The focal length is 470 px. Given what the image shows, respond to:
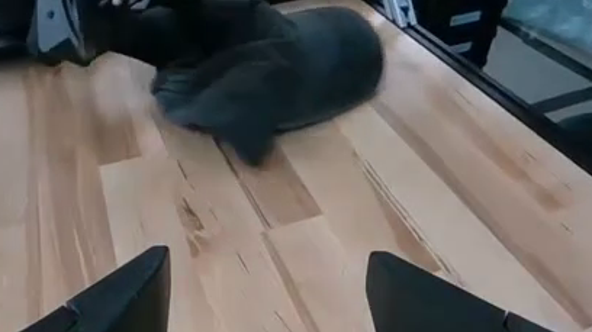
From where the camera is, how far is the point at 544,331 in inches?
2.81

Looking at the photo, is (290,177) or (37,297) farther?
(290,177)

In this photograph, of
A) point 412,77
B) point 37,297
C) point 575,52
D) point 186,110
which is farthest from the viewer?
point 575,52

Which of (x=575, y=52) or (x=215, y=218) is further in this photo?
(x=575, y=52)

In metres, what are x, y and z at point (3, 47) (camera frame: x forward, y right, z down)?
(0.428, -0.282, -0.116)

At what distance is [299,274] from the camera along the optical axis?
27.1cm

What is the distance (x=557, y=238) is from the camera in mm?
298

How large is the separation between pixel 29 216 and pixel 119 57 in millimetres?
216

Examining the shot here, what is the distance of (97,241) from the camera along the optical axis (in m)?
0.284

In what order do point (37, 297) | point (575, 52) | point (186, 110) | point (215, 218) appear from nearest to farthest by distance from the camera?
point (37, 297) < point (215, 218) < point (186, 110) < point (575, 52)

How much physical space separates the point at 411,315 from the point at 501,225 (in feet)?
0.795

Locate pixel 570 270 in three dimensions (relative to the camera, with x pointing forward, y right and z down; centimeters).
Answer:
(28.1, 15.4, 5.9)

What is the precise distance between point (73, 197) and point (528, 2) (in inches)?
112.30

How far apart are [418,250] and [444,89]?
183 millimetres

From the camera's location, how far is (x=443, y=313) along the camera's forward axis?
0.077 meters

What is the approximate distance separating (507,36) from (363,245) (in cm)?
242.1

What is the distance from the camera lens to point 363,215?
30.8cm

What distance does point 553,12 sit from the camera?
8.229 feet

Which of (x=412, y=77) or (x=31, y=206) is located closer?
(x=31, y=206)

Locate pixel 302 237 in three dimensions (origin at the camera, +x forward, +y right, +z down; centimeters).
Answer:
(29.3, 0.3, 4.4)

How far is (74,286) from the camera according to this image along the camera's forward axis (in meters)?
0.258

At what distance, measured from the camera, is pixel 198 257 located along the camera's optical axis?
0.913 feet

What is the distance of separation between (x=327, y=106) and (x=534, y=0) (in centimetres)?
265.4
